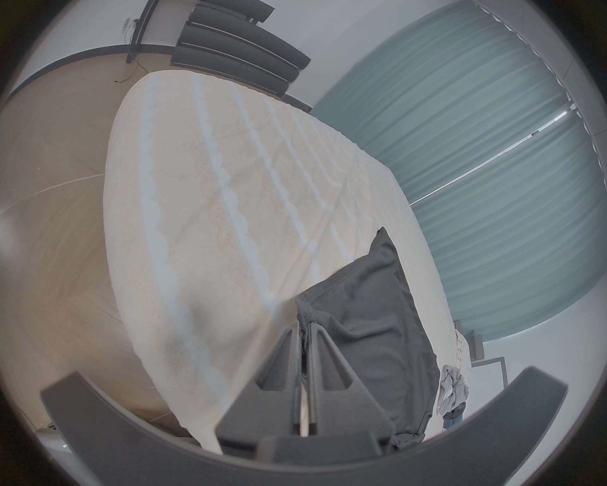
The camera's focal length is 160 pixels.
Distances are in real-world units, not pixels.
Question: How long would a straight line from the spot at pixel [372, 268] to the spot at pixel [340, 128] be? Use a full sentence.
Answer: Measured point to point, the spot at pixel [372, 268] and the spot at pixel [340, 128] are 191.1 centimeters apart.

Question: If you stretched a string from the spot at pixel [396, 245] straight to the spot at pixel [424, 223], how long would it be? Use a full sentence.
Answer: Taking depth into account, the spot at pixel [396, 245] and the spot at pixel [424, 223] are 121.4 centimeters apart.

Question: Does the spot at pixel [340, 128] appear closer to the camera than the spot at pixel [396, 245] in this picture?
Answer: No.

Question: In the actual world, the spot at pixel [392, 162] is how far from the spot at pixel [185, 336]? Use a full sentence.
Answer: In the real scene, the spot at pixel [392, 162] and the spot at pixel [185, 336] are separated by 178.9 centimeters, point to point.

